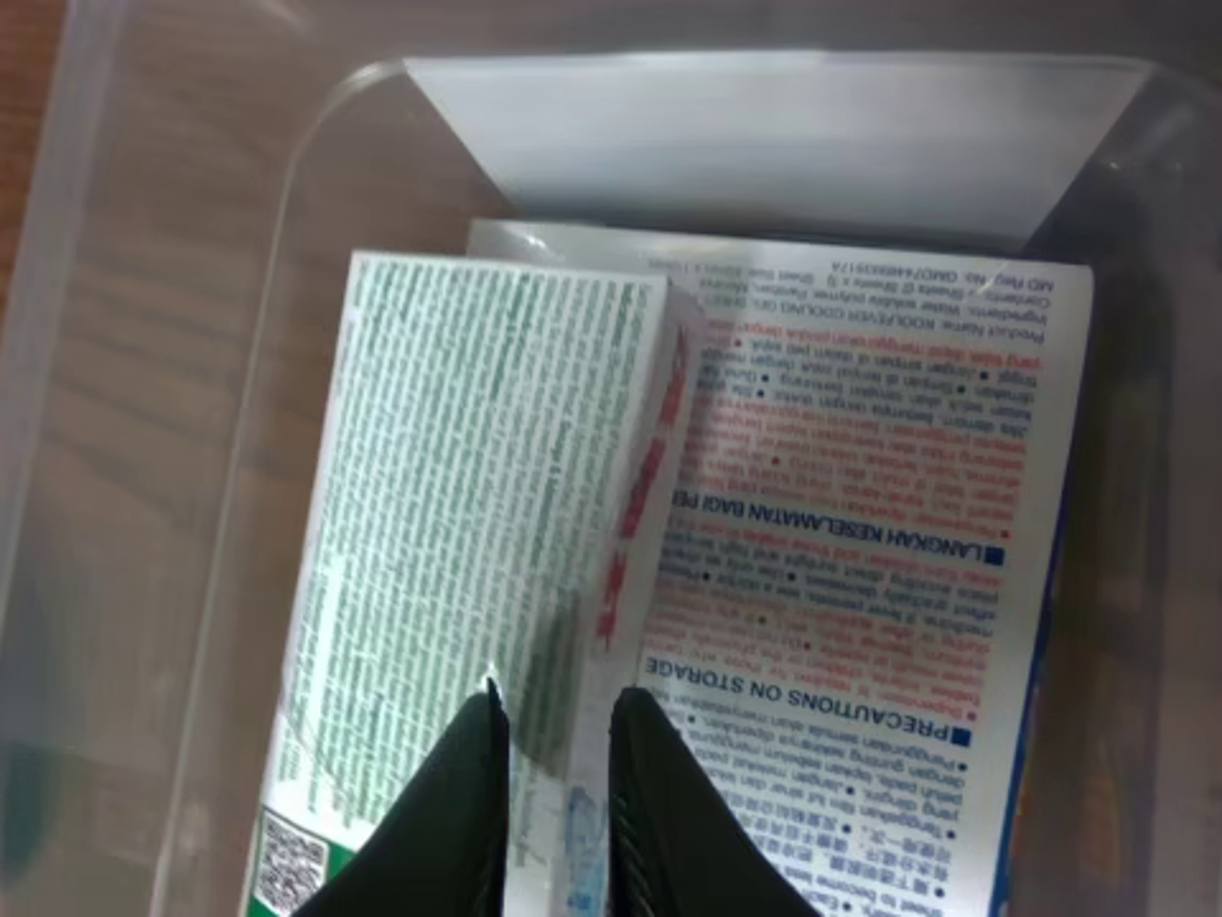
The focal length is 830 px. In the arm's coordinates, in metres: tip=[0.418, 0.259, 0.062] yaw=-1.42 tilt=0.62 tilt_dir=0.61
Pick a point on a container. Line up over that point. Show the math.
Container: at (250, 151)
Going straight down, the gripper lands at: (579, 739)
Error right in the image: about -0.102 m
Error up in the image: about 0.122 m
Image right, in the arm's axes = (cos(yaw), sin(yaw)) = (cos(-1.42), sin(-1.42)) = (0.150, -0.989)
Image up, in the arm's axes = (-sin(yaw), cos(yaw)) = (0.989, 0.150)
Move = error right * image right + error up * image up = -0.102 * (0.150, -0.989) + 0.122 * (0.989, 0.150) = (0.105, 0.119) m
Target = tip + move = (0.418, 0.259) + (0.105, 0.119) = (0.523, 0.378) m
Length of the move = sqrt(0.105^2 + 0.119^2) = 0.159 m
Lined up before moving (within 0.02 m)? 0.159 >= 0.02, so no
